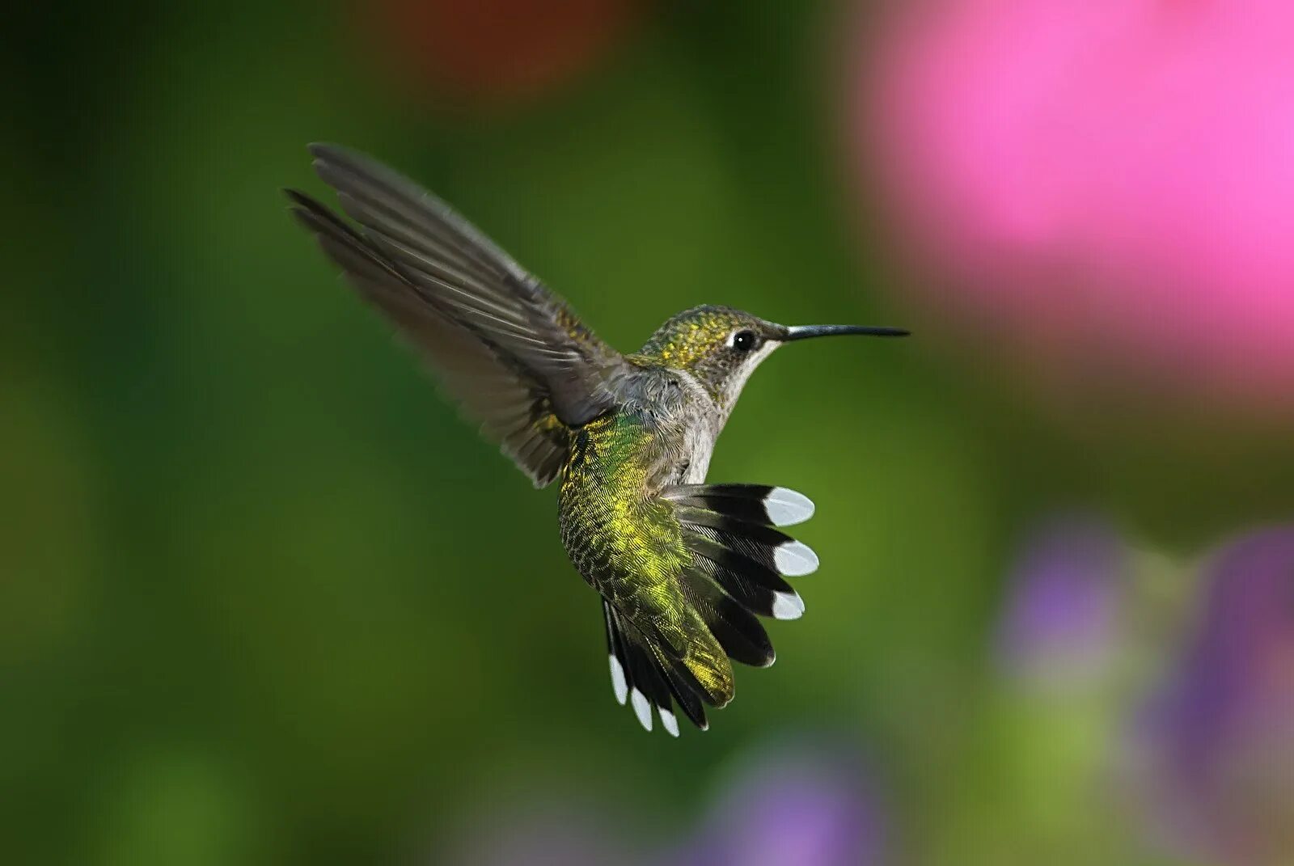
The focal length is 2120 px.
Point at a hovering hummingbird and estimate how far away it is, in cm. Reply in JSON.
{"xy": [597, 435], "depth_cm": 24.1}
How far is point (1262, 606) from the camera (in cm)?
30.0
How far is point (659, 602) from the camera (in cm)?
22.9
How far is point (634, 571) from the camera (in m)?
0.232
